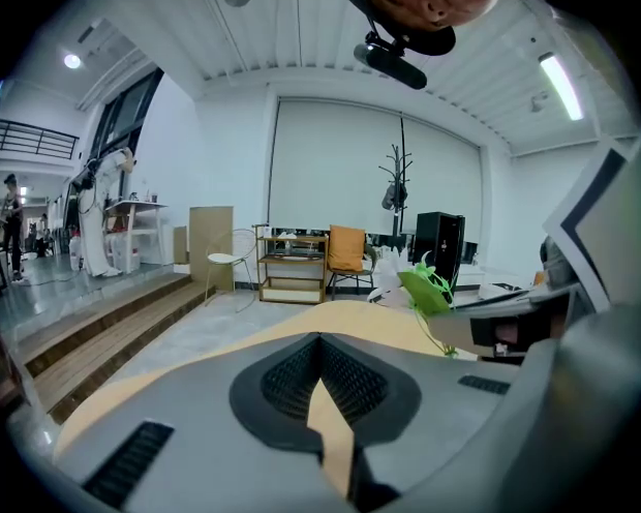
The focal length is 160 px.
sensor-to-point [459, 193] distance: 1.90m.
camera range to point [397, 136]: 1.72m.
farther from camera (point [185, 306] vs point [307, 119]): Point [307, 119].
